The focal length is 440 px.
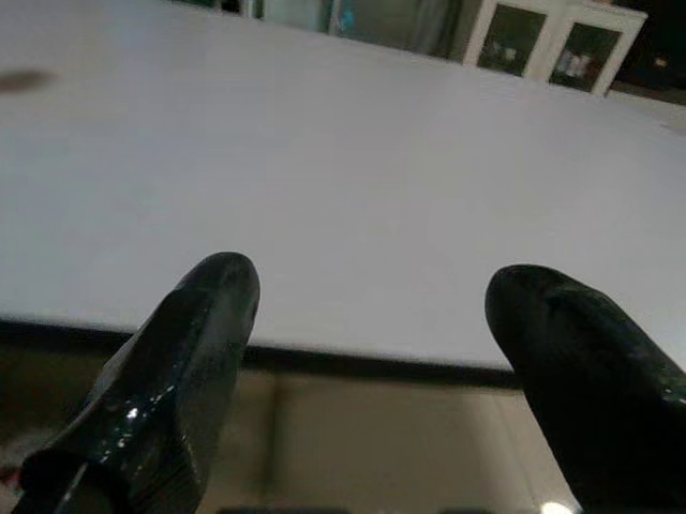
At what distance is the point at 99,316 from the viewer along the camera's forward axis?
0.168 metres

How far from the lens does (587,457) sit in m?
0.071

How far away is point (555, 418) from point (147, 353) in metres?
0.071

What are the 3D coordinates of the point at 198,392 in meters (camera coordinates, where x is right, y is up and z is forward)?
(-0.022, -0.021, 0.065)

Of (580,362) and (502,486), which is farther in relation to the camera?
(502,486)

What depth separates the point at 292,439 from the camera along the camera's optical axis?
0.828m

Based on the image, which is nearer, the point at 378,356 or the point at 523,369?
the point at 523,369

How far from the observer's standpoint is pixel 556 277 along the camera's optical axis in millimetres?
84

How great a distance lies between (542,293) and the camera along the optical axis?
0.081 metres

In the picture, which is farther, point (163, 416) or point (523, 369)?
point (523, 369)

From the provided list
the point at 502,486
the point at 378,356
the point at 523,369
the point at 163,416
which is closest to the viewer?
the point at 163,416

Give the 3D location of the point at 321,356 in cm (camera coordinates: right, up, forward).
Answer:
(-0.9, -4.4, 18.2)

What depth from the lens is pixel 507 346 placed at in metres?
0.095

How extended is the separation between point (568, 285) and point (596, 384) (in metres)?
0.019

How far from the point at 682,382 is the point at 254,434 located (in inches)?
33.89

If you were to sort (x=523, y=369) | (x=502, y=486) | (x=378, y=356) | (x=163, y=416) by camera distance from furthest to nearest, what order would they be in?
1. (x=502, y=486)
2. (x=378, y=356)
3. (x=523, y=369)
4. (x=163, y=416)

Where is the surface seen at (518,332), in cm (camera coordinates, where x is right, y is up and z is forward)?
(3.6, -1.7, 8.9)

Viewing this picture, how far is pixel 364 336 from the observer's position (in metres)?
0.191

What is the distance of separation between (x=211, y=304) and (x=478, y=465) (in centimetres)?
91.7

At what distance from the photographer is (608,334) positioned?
68 mm

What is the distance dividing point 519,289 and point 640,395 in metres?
0.031

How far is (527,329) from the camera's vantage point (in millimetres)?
86
